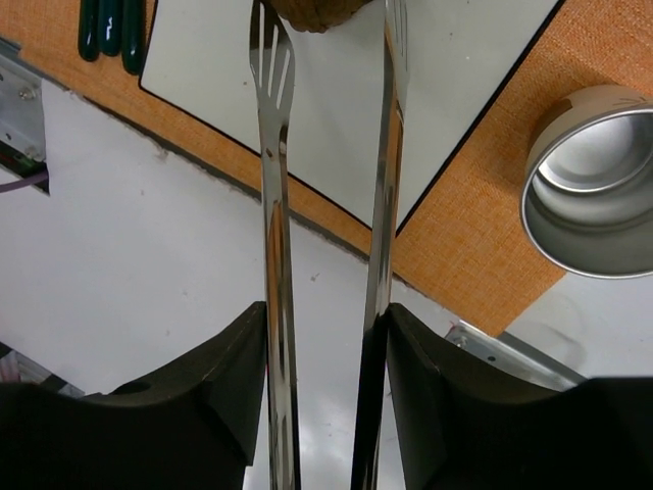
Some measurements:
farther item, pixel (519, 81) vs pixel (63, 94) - pixel (63, 94)
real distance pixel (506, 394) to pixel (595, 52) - 0.217 metres
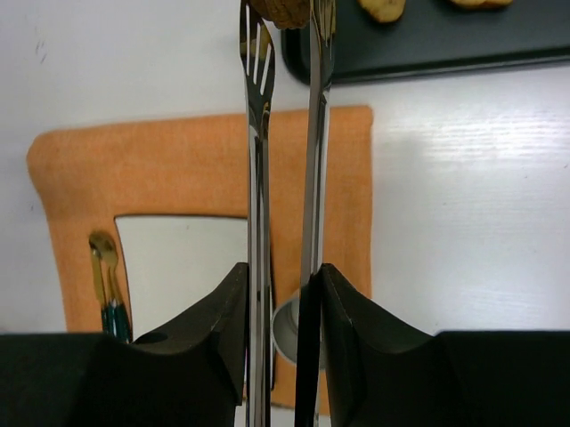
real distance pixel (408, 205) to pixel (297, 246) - 0.131 metres
